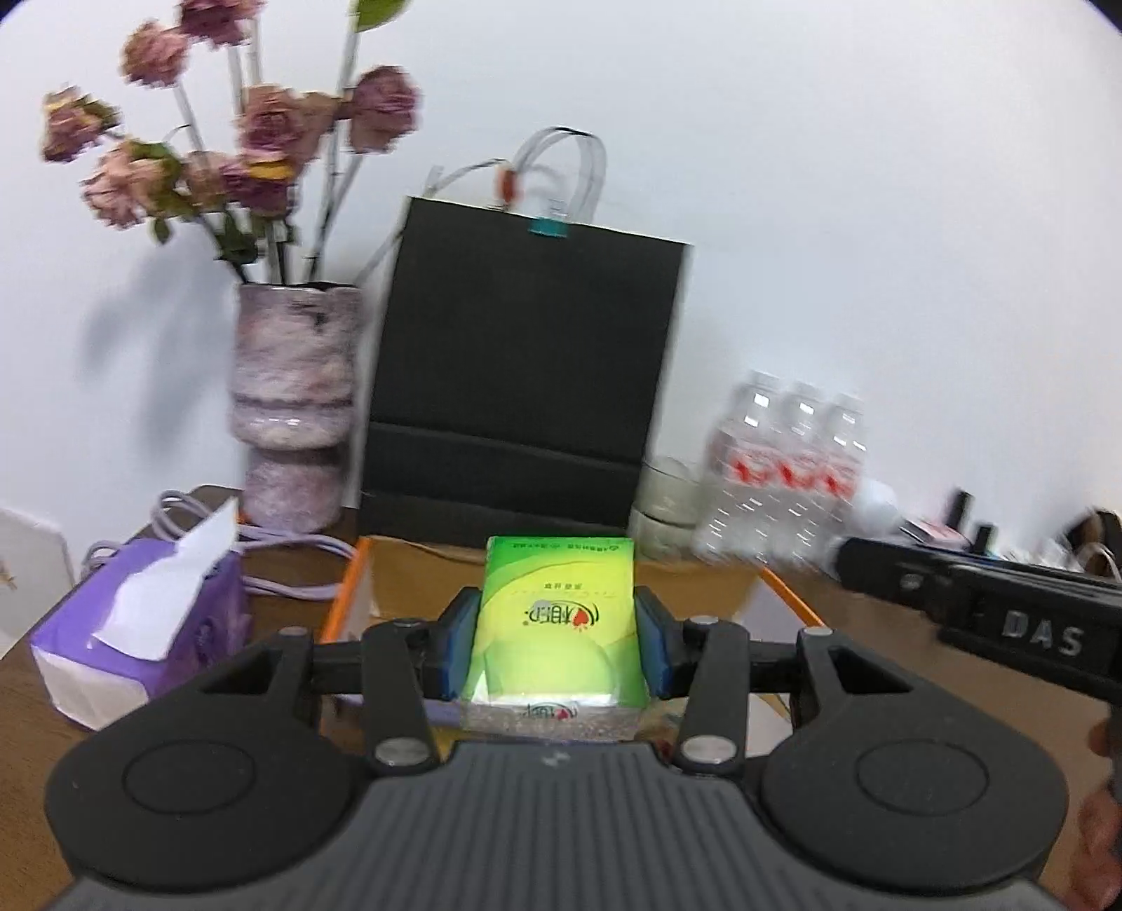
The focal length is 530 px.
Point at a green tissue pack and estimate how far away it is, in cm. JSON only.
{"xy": [557, 617], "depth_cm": 14.1}
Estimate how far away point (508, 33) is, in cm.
42.6
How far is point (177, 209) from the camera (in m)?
0.31
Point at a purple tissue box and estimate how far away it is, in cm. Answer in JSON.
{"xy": [139, 631], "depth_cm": 19.5}
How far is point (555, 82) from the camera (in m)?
0.45
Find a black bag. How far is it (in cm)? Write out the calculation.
Location: (525, 379)
Endpoints: (374, 364), (656, 411)
Span in pixels = sqrt((656 - 374)^2 + (411 - 364)^2) = 286 px
Actual span ≈ 25.0 cm
Depth = focal length * actual span / span in pixels = 530 * 25.0 / 286 = 46.3 cm
